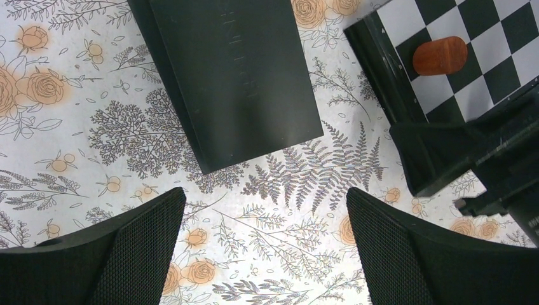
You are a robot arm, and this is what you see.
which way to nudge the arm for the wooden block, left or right right
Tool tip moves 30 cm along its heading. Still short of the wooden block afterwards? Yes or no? no
